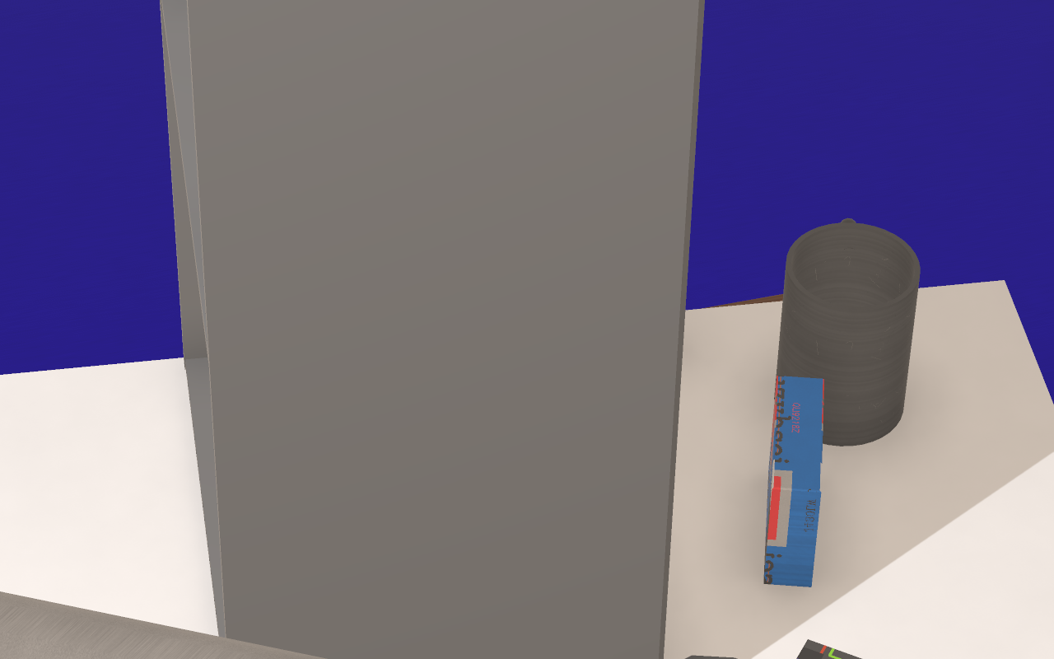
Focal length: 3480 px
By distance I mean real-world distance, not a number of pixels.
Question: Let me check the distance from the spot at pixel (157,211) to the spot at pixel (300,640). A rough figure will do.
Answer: That's roughly 1.8 metres.

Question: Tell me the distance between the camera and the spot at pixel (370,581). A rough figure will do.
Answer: Estimated at 1.7 metres.

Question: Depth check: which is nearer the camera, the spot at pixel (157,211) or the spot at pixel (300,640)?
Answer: Going with the spot at pixel (300,640).

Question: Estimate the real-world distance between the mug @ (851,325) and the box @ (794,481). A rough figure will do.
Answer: Just about 0.1 metres.

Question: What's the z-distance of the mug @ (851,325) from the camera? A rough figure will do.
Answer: Roughly 1.9 metres.

